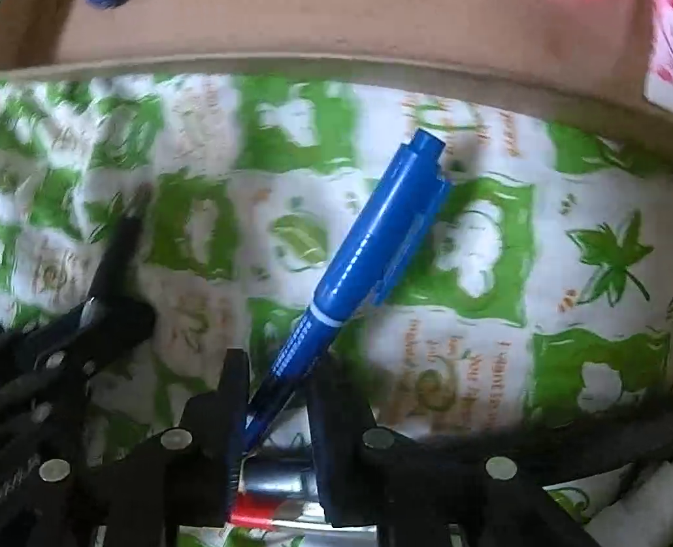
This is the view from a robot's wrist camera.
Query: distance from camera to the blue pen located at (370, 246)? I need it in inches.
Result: about 3.2 inches
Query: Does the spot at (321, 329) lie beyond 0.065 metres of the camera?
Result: yep
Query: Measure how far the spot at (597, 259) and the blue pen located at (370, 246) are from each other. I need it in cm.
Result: about 5.8 centimetres
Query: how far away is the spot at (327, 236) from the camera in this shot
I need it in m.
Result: about 0.110 metres
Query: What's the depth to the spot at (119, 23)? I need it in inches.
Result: about 4.9 inches
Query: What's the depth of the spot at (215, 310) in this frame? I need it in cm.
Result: about 12.5 centimetres
